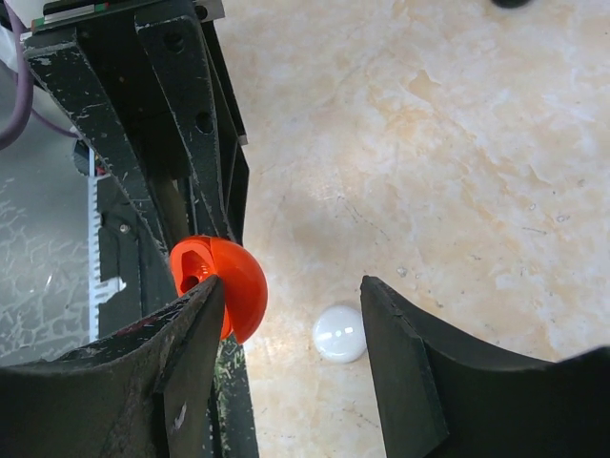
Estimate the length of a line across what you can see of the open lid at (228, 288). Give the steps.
True size ≈ 4.8 cm
Opposite edges: (181, 240), (260, 321)
Size in pixels = √((260 − 181)² + (321 − 240)²) = 113 px
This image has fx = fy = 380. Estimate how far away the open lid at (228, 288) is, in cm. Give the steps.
Depth = focal length × true size ÷ size in pixels = 380 × 4.8 ÷ 113 = 16.1 cm
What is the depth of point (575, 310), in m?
0.301
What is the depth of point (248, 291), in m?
0.151
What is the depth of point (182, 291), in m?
0.163
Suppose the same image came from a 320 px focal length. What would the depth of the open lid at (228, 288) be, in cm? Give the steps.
Depth = focal length × true size ÷ size in pixels = 320 × 4.8 ÷ 113 = 13.6 cm
